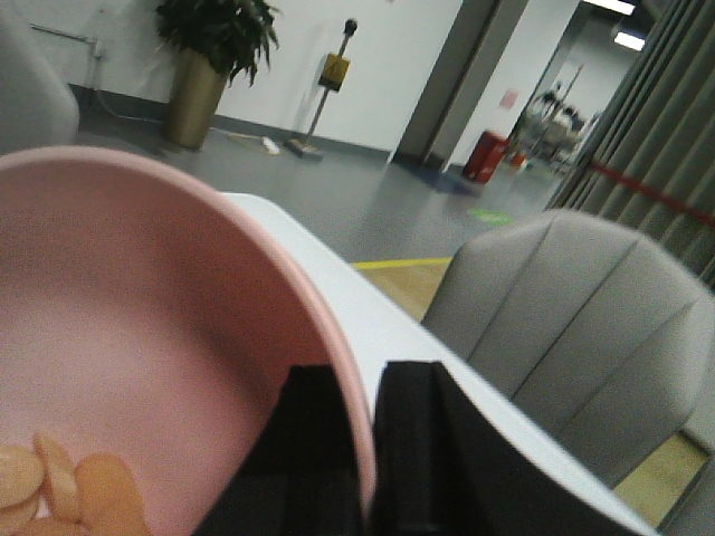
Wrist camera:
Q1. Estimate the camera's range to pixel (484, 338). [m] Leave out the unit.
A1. 1.093

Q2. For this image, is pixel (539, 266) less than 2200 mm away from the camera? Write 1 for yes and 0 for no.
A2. 1

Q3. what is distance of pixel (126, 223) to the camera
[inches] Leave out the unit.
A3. 5.0

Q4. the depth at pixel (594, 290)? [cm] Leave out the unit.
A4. 102.9

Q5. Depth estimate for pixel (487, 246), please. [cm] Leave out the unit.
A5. 104.2

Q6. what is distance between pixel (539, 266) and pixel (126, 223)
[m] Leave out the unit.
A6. 1.014

